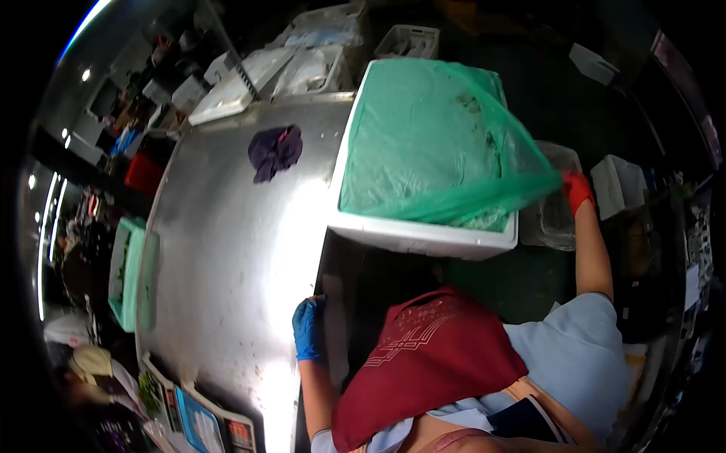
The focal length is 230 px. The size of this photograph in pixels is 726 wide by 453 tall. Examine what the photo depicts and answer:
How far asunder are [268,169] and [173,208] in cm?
55.3

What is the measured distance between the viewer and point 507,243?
0.448 metres

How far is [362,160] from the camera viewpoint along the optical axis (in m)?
0.522

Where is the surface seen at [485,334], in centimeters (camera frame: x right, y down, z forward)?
(12.8, 12.5, 22.3)

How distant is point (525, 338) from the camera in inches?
7.66

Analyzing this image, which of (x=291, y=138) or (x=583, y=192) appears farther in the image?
(x=291, y=138)

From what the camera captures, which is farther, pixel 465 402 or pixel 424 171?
pixel 424 171

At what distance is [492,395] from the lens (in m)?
0.147

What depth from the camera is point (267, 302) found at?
1.864 feet

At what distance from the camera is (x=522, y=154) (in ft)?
1.501

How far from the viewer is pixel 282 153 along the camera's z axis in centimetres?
66.7

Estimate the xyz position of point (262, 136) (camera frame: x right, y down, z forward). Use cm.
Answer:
(-40.4, -32.4, 72.0)

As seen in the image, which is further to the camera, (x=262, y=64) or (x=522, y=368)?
(x=262, y=64)

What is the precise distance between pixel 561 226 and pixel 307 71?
6.138 ft

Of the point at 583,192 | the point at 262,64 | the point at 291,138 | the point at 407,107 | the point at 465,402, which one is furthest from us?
the point at 262,64

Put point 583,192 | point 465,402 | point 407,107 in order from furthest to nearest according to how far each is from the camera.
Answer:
1. point 407,107
2. point 583,192
3. point 465,402

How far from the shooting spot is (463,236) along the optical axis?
0.474 meters

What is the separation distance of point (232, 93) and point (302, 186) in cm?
63.4

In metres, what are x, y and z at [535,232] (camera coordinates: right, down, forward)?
(0.900, 0.037, 1.066)

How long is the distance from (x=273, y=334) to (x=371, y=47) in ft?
5.816

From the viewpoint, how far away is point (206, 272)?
65.0 centimetres

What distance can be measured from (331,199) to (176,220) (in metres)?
0.724

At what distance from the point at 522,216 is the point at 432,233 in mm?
1049
